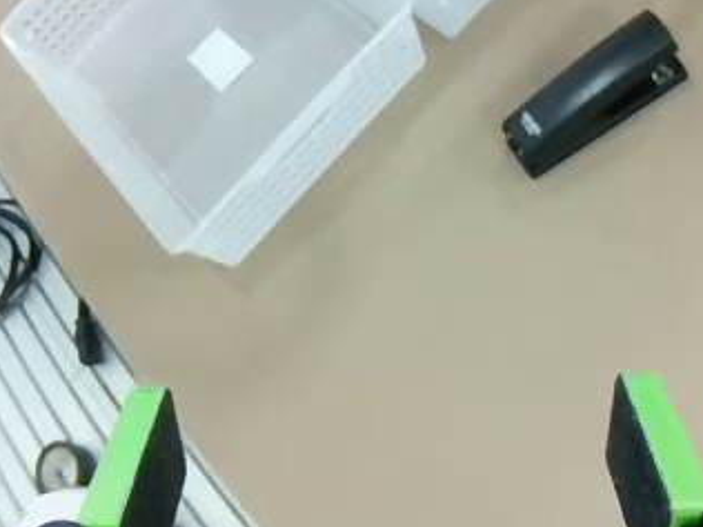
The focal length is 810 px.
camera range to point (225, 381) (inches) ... 20.4
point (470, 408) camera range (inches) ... 18.0
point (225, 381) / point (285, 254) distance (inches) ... 3.6
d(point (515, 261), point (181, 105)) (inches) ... 11.2
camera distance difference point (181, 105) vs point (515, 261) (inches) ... 4.9
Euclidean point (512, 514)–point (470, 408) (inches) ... 2.6
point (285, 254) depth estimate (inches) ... 20.8
